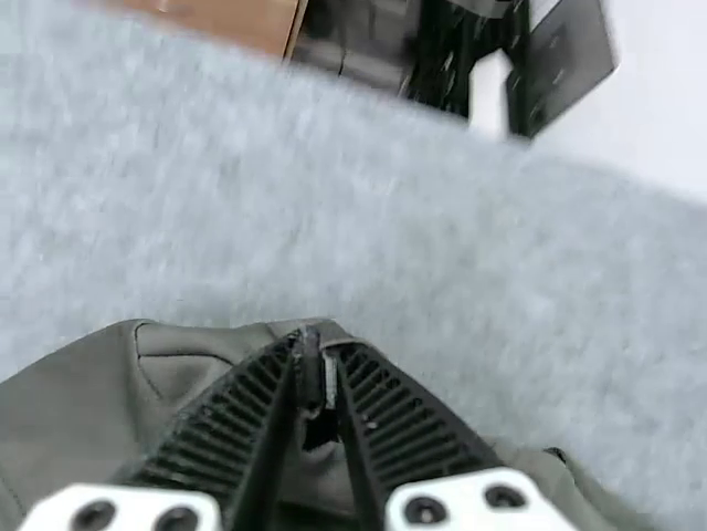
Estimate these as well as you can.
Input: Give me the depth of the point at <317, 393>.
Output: Around 0.124 m.
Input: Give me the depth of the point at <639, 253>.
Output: Around 0.312 m.
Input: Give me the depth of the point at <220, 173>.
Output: Around 0.269 m.
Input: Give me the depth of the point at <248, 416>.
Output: Around 0.097 m.
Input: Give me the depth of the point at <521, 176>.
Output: Around 0.306 m.
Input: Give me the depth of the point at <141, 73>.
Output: Around 0.280 m.
